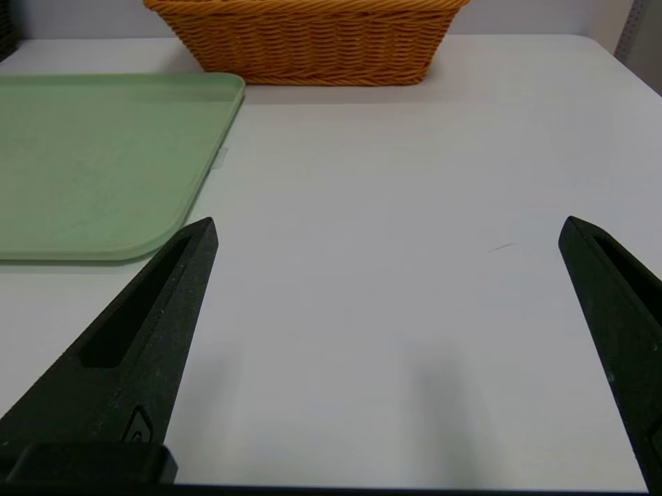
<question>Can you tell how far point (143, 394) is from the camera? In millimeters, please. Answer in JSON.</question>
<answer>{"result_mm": 78}</answer>
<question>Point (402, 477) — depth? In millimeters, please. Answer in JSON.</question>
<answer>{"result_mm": 174}</answer>
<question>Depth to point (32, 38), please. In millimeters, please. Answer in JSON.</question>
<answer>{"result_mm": 604}</answer>
